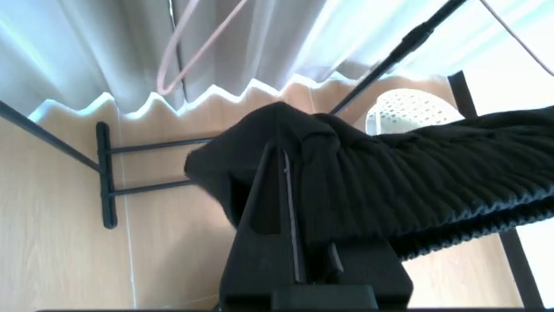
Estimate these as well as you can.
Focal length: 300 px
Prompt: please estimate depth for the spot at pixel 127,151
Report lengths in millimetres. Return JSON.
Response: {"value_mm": 1167}

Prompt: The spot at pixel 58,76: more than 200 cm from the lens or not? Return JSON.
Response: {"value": false}

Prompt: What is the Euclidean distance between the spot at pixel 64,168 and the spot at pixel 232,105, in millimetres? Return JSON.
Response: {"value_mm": 694}

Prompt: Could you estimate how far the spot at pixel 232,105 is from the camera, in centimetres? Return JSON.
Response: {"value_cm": 132.7}

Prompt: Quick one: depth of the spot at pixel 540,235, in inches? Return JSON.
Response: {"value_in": 51.5}

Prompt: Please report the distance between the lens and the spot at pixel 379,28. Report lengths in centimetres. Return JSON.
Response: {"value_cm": 111.0}

